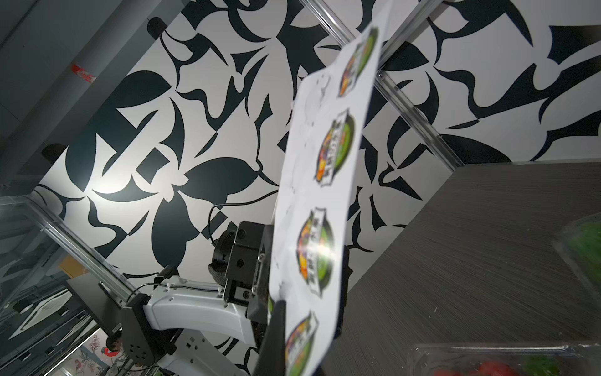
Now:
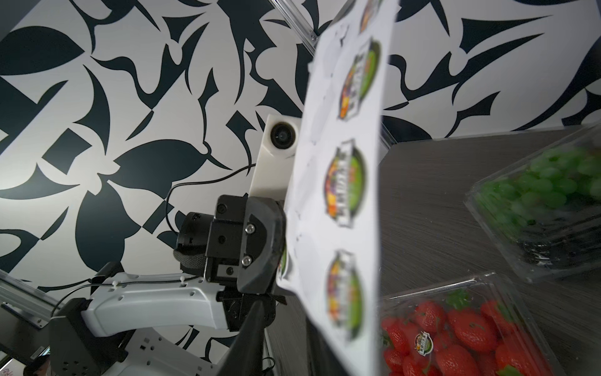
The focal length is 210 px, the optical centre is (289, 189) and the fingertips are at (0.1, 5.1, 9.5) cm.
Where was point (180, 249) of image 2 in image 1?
[214, 264]
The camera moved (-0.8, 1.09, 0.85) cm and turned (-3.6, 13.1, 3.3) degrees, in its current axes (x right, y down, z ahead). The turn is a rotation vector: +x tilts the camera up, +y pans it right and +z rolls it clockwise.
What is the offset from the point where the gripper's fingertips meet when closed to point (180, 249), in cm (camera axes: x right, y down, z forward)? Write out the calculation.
Same point in image 1: (214, 264)
Lens distortion: small, but non-square pixels can throw off triangulation
Estimated depth ~ 21.9 cm
Right of the camera ~ -11.3 cm
Down from the camera ~ 5.8 cm
From the fingertips = (right, down, depth) - fingertips = (-11.3, 5.8, 21.9) - (0.1, 5.1, 9.5) = (-11.4, 0.7, 12.4) cm
Between the fingers? no
